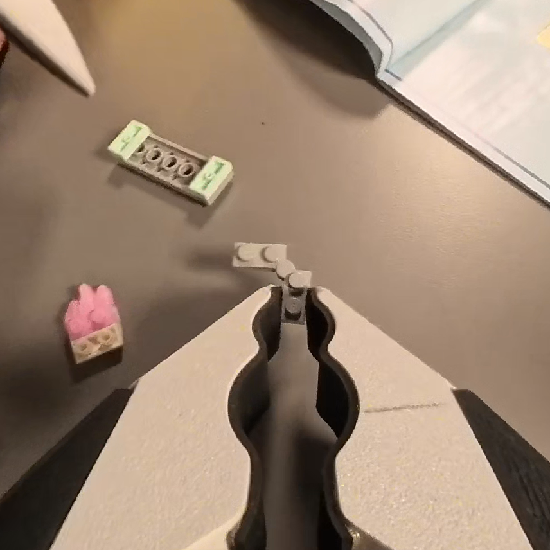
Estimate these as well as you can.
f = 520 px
The camera sees the spot at (545, 487) at a depth of 71 mm.
The distance from the camera to the spot at (165, 100) is 228 mm.
The depth of the spot at (187, 56) minus the depth of the spot at (456, 470) comes out to 163 mm.
The straight-line distance between the spot at (467, 303) and the spot at (456, 470) is 92 mm.
Given the spot at (467, 303) and the spot at (435, 471), the farther one from the lens is the spot at (467, 303).
Seen from the camera, the spot at (544, 291) lies at a depth of 156 mm.
distance from the spot at (544, 291) to the spot at (165, 100) is roughly 165 mm
